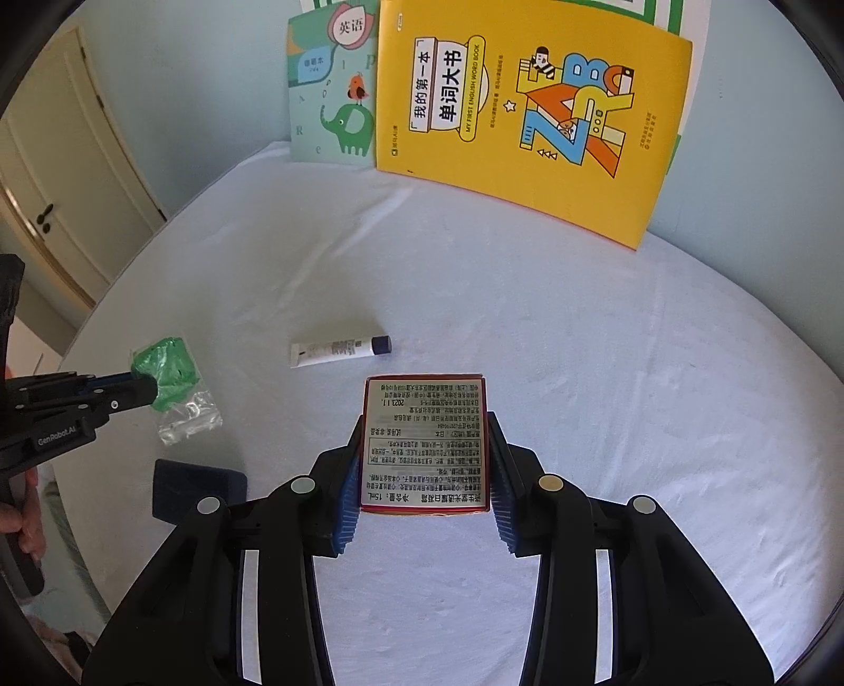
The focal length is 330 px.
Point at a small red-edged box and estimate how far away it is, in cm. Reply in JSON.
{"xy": [425, 444], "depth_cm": 9.6}
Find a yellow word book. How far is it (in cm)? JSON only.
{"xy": [528, 116], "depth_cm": 24.8}
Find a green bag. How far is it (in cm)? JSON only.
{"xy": [172, 380], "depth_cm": 16.6}
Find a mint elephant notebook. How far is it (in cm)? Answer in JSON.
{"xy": [330, 111], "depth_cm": 35.1}
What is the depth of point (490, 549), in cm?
16.4
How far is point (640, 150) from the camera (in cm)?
20.6
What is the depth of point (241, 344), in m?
0.254
